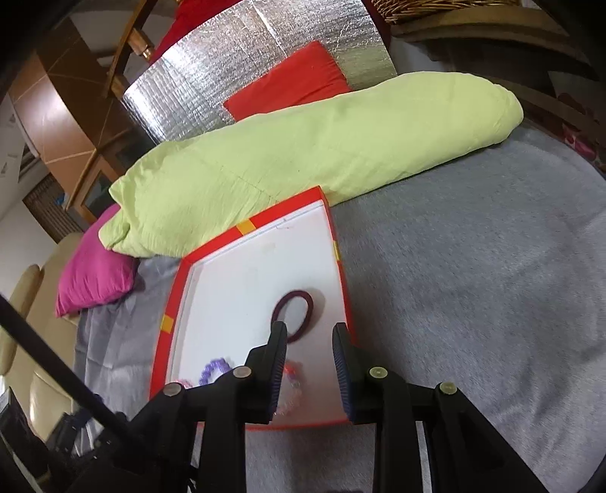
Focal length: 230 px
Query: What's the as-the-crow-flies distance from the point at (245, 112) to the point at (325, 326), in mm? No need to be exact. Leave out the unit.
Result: 795
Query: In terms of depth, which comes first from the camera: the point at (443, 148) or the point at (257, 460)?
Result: point at (257, 460)
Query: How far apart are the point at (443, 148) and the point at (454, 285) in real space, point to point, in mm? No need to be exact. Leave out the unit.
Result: 185
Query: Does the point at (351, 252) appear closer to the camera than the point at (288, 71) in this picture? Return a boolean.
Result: true
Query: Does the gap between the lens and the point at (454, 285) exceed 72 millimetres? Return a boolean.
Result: true
